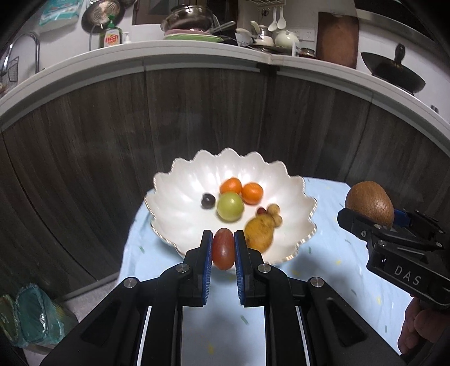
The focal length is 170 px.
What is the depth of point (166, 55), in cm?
29.8
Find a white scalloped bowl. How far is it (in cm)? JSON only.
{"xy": [174, 197], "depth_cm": 31.6}
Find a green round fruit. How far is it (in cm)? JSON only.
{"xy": [230, 207], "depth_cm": 28.4}
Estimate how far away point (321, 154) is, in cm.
49.7
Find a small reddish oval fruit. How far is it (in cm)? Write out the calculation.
Pixel: (223, 249)
Edges: (223, 228), (223, 270)
Size in the image = 270 - 228 = 42 px
Real size ≈ 2.9 cm
Distance = focal length * real size / size in the image = 170 * 2.9 / 42 = 11.7 cm
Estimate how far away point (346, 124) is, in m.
0.386
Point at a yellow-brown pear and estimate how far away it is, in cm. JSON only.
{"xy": [259, 232], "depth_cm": 24.5}
